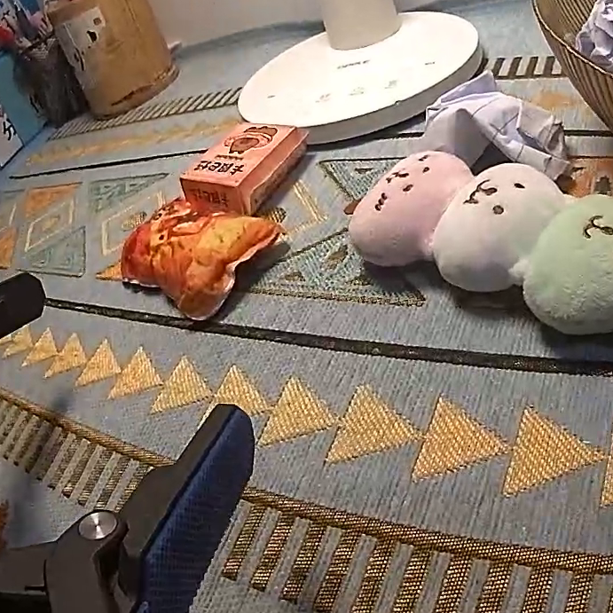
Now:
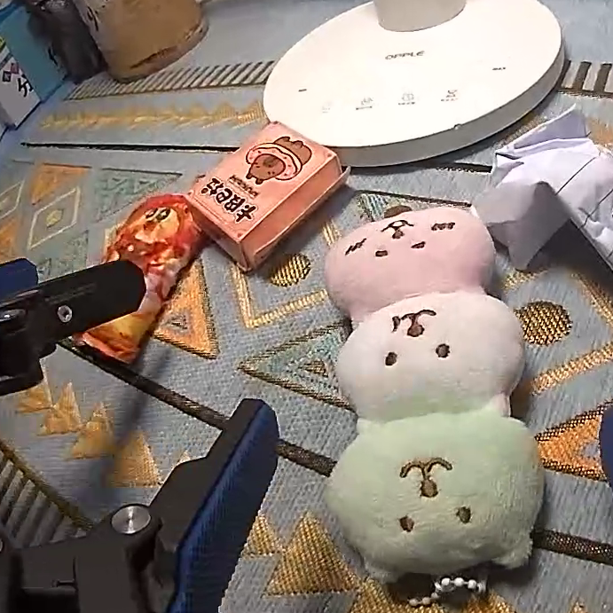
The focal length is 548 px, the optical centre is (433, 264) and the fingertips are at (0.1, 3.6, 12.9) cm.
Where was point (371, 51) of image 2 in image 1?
[326, 64]
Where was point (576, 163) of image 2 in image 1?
[486, 100]
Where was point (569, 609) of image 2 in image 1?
[520, 411]
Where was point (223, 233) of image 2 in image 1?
[221, 187]
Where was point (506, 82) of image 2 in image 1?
[435, 71]
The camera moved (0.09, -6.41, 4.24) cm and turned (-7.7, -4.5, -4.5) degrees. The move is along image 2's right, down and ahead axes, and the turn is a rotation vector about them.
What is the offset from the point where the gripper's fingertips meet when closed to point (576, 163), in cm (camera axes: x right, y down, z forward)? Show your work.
In image 1: (486, 100)
Lens distortion: small
Without the rotation = (486, 100) rotated by (7.7, 4.5, 4.5) degrees = (550, 20)
Disparity in y = 20 - 163 = -143 px
Pixels from centre = 20 - 264 = -244 px
Depth = (focal length * move down - pixels from centre * move ahead) / disparity = (548 * (-6.41) - (-244) * 4.24) / (-143) = (-3512.68 - (-1034.56)) / (-143) = -2478.12 / (-143) = 17.3 cm
Right of the camera: about 4.7 cm
Down from the camera: about -3.3 cm
From the fingertips = (right, down, depth) - fingertips = (4.7, -3.3, 17.3) - (0.1, 3.6, 12.9) = (4.6, -6.9, 4.4) cm
Between the fingers? no
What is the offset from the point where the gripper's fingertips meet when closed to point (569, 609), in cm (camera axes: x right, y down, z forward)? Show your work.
In image 1: (520, 411)
Lens distortion: too large to triangulate
Depth: about 11.7 cm
Right of the camera: about 3.5 cm
Down from the camera: about 8.8 cm
From the fingertips = (right, down, depth) - fingertips = (3.5, 8.8, 11.7) - (0.1, 3.6, 12.9) = (3.4, 5.2, -1.2) cm
Between the fingers? no
